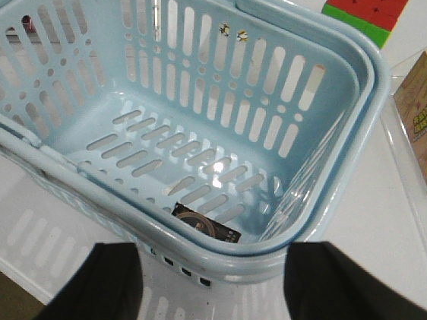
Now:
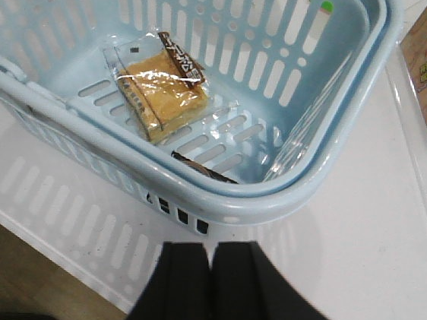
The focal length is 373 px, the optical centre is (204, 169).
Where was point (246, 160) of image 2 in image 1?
[248, 210]
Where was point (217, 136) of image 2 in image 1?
[219, 186]
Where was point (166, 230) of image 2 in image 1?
[170, 283]
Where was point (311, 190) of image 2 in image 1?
hidden
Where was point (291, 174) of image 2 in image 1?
[291, 231]
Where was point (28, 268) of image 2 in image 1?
[29, 317]
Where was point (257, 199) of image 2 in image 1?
[256, 258]
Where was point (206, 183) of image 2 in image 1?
[206, 242]
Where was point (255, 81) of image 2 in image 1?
[255, 134]
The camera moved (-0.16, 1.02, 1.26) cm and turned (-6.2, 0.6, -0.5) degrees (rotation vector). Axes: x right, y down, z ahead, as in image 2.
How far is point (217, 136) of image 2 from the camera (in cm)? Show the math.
In image 1: (219, 186)
Lens distortion: small
Corrected for the turn = (219, 186) rotated by (6.2, -0.6, 0.5) degrees = (215, 146)
Shift in y = 146 − 136 = 10 px
Pixels from centre = 146 − 169 = -23 px
Depth = (focal length × move down − pixels from centre × move ahead) ÷ shift = (373 × 1.02 − (-23) × 1.26) ÷ 10 = (380.46 − (-28.98)) ÷ 10 = 409.44 ÷ 10 = 40.9 cm
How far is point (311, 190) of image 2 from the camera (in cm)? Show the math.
In image 1: hidden, so can't triangulate
Estimated depth ≈ 19.4 cm
